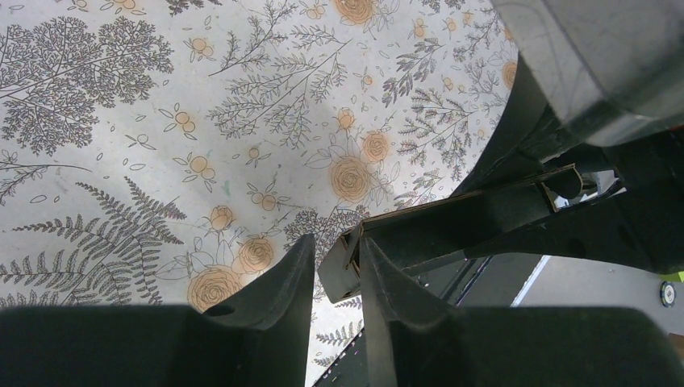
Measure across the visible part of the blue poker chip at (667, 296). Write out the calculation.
Physical span ~ 3.9 cm
Edges: (667, 281), (667, 307)
Span in pixels = 307 - 281 = 26 px
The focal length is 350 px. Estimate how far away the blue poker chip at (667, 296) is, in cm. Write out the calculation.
Distance from the camera = focal length * physical span / span in pixels = 350 * 3.9 / 26 = 52.5 cm
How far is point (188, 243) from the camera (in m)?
0.256
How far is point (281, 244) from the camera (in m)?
0.286
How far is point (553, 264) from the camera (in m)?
0.419
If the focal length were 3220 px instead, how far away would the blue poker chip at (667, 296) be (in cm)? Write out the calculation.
Distance from the camera = focal length * physical span / span in pixels = 3220 * 3.9 / 26 = 483.0 cm
